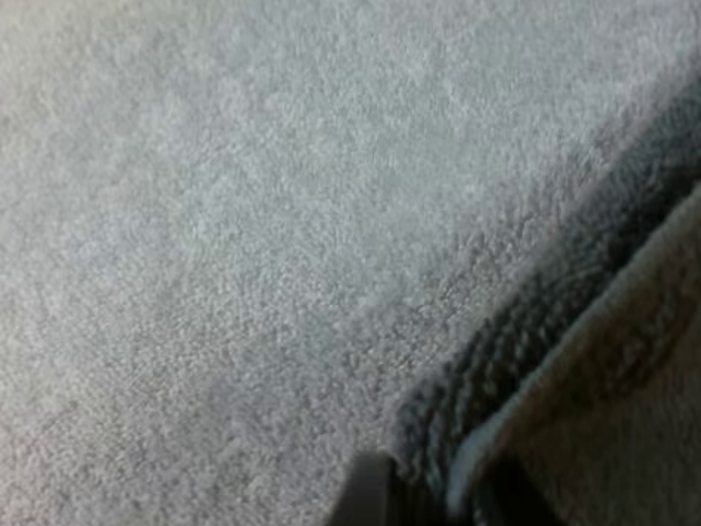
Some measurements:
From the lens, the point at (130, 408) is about 26.5 cm away.
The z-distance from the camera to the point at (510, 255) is 25.7 cm.
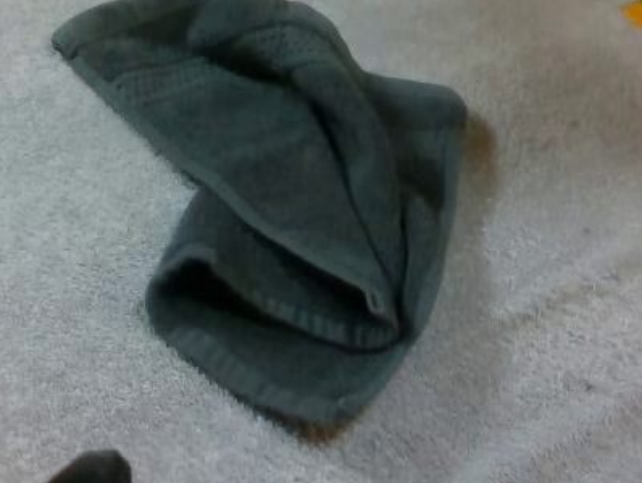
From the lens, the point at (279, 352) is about 43.4 cm away.
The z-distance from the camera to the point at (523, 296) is 49.3 cm.
